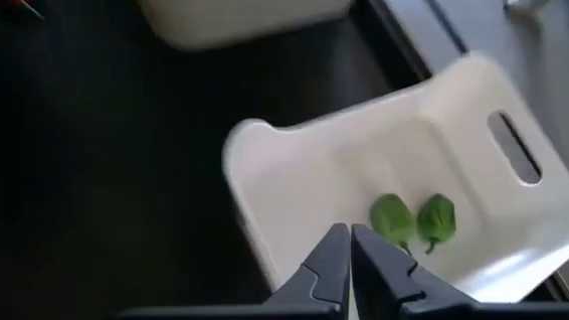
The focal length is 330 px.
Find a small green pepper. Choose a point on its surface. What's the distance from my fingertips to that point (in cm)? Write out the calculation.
Where the fingertips would meet: at (354, 237), depth ≈ 10.9 cm
Small green pepper: at (436, 217), depth ≈ 23.0 cm
Ahead = object depth - fingertip depth = 23.0 - 10.9 = 12.1 cm
Right of the fingertips ≈ 7.0 cm
Down from the fingertips ≈ 0.7 cm
Total distance = √(ahead² + right² + down²) = √(12.1² + 7.0² + 0.7²) = 14.0 cm
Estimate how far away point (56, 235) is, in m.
0.178
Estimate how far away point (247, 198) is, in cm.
21.6
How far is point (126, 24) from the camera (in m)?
0.229
